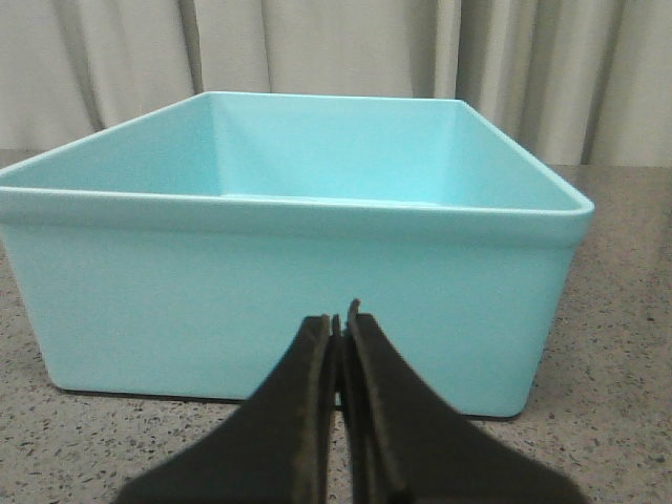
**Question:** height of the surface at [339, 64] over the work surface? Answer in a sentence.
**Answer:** It's 4.6 inches up.

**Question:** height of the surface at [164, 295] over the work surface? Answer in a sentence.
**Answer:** It's 2.3 inches up.

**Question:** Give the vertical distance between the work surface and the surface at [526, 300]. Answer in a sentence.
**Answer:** It's 2.5 inches up.

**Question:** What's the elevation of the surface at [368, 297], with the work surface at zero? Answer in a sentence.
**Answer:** Its height is 2.4 inches.

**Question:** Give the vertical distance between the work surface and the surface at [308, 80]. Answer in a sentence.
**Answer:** It's 3.8 inches up.

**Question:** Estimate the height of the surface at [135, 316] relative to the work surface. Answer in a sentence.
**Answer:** Its height is 1.8 inches.

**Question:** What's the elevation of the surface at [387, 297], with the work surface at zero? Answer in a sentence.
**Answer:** It's 2.4 inches up.

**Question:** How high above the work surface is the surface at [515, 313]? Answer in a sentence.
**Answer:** It's 2.2 inches up.

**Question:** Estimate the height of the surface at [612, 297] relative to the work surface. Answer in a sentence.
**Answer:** Its height is 0.0 inches.

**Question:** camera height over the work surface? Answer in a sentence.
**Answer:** It's 6.3 inches up.

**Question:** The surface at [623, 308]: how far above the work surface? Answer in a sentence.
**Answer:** It's 0.0 inches up.

